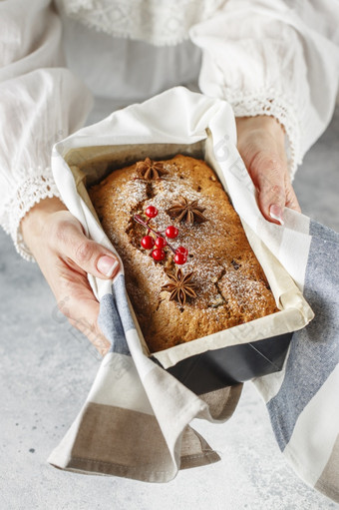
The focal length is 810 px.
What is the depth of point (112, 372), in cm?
66.8
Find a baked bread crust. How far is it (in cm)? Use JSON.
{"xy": [202, 241], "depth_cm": 75.0}
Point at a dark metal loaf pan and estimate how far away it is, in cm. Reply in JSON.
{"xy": [231, 364], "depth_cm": 71.2}
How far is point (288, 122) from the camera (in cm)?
92.1
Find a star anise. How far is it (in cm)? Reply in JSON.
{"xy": [187, 211], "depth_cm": 75.1}
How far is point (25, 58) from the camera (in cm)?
90.6
